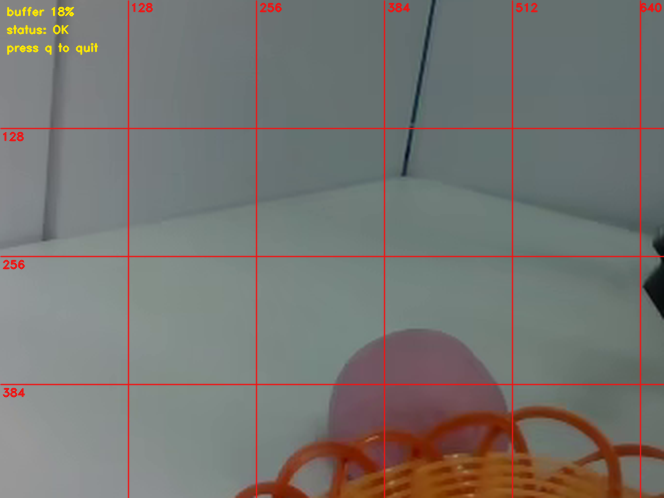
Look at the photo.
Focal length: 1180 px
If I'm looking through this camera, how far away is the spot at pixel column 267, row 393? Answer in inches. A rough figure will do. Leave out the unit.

19

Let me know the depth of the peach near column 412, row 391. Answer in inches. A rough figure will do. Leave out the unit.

15

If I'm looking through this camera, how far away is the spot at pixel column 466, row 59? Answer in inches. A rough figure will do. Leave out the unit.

35

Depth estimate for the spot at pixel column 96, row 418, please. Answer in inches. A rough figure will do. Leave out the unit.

17

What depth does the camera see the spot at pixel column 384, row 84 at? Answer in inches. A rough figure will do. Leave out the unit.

34

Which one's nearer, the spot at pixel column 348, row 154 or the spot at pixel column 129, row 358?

spot at pixel column 129, row 358

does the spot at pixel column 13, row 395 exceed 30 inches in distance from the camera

Nope

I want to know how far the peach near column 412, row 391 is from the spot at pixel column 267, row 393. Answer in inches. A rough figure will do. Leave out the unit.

5

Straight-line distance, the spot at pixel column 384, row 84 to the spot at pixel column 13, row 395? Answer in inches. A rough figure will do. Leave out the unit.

18

